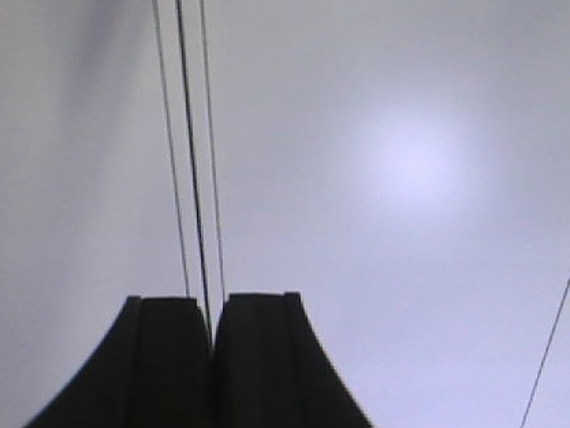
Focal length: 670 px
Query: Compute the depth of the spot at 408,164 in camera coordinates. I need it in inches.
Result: 29.2 inches
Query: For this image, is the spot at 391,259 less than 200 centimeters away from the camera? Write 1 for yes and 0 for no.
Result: 1
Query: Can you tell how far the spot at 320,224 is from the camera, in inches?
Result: 31.1 inches
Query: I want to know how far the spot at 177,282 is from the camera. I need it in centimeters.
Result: 83.8 centimeters
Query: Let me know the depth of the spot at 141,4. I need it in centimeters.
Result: 62.7 centimeters
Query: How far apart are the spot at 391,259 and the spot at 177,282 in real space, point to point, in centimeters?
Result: 26.1 centimeters
